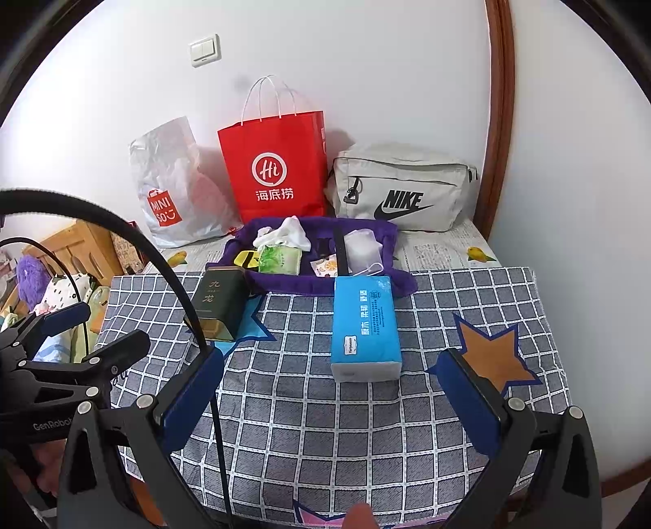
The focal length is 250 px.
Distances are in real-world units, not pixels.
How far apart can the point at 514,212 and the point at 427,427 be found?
24.90 inches

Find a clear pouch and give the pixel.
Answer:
(360, 244)

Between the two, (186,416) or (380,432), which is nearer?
(186,416)

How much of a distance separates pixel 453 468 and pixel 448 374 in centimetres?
23.9

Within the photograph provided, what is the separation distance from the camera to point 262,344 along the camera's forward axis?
37.3 cm

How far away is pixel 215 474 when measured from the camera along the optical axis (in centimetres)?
21.9

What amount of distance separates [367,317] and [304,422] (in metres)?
0.163

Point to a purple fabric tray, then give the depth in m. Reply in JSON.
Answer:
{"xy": [391, 240], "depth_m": 0.502}

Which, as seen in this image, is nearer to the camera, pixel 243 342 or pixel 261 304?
pixel 243 342

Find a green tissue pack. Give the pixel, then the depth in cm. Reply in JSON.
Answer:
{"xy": [279, 261], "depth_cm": 44.2}

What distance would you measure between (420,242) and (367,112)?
36.9 centimetres

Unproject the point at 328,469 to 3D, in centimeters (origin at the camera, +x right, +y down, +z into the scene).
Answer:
(-0.2, 22.6, 23.1)

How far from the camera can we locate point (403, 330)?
14.82 inches

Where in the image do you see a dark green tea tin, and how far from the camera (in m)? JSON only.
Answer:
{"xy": [218, 301], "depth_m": 0.365}

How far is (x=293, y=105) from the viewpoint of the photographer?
54.1 cm

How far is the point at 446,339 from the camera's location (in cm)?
35.6

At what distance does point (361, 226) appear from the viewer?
0.558 m

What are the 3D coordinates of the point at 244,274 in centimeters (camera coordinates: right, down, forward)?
(-15.3, -0.3, 42.7)

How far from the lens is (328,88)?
51.0cm

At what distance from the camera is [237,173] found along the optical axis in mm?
541

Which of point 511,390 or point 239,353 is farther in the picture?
point 239,353

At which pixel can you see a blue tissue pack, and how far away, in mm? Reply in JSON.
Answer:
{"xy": [364, 326], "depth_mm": 319}
